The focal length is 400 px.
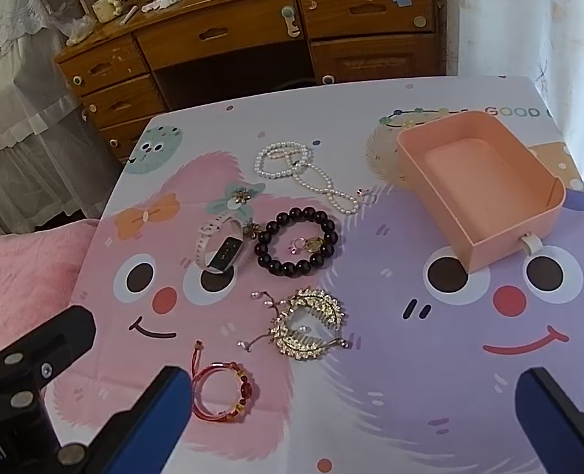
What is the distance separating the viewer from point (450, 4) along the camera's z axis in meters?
0.685

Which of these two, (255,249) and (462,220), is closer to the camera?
(462,220)

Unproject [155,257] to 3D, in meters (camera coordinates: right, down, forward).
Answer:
(-0.174, 0.025, 0.484)

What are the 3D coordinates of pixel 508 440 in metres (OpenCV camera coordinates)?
(0.173, 0.168, 0.259)

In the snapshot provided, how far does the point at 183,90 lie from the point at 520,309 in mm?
1216

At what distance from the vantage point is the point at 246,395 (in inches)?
13.61

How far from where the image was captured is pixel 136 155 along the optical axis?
0.636m

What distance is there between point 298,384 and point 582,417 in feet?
0.970

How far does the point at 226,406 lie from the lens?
0.347m

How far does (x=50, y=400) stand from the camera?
0.404m

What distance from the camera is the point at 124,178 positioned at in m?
0.608

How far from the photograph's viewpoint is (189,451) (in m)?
0.330

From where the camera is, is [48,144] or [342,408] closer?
[342,408]

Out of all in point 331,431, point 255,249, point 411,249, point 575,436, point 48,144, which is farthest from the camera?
point 48,144

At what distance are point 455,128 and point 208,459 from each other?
457 mm

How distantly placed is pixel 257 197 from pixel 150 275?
165 millimetres

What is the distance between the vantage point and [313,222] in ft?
1.466

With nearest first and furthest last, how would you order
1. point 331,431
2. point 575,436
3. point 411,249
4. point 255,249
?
point 575,436, point 331,431, point 411,249, point 255,249

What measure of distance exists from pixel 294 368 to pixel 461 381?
15.1 cm

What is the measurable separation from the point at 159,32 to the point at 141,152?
0.570 metres

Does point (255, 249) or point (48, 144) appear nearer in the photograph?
point (255, 249)

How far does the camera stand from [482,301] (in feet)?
1.112

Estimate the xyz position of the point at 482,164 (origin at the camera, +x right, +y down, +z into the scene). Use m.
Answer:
(0.225, -0.090, 0.432)
